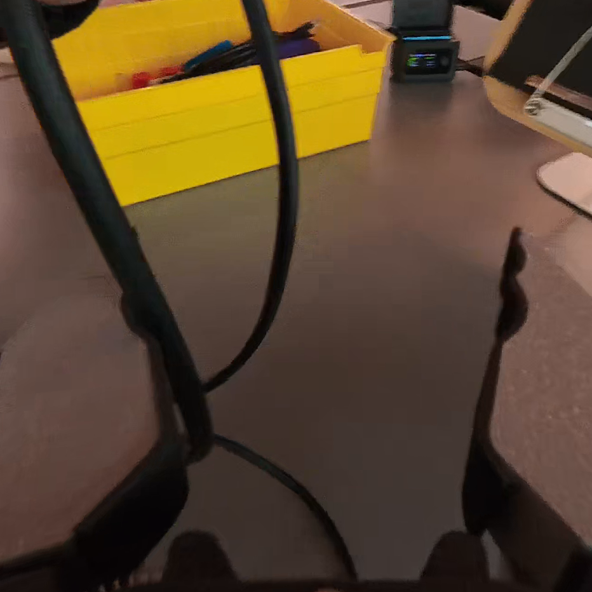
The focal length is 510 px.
**I need the actual distance from the bench near 375,222 to the yellow plastic bin near 230,122, not the on-screen one.**
approximately 14.9cm

**I need the actual distance from the point at 44,478 to the point at 521,331, not the on-screen one.**
approximately 7.9cm

**I need the actual distance from the point at 65,7 to the point at 401,93, not the on-screen one.**
approximately 45.8cm

**I need the actual distance from the point at 568,101 to the point at 75,65, not the on-screen one.**
approximately 47.1cm

**Which of the two, the bench near 375,222 or the point at 568,101, is further from the camera?**
the bench near 375,222

**Is the yellow plastic bin near 230,122 further away from the camera than the point at 65,7? Reply YES or NO.**
YES

**Tell me by how much the point at 401,93 is farther from the camera than the point at 203,263.**
approximately 19.1cm

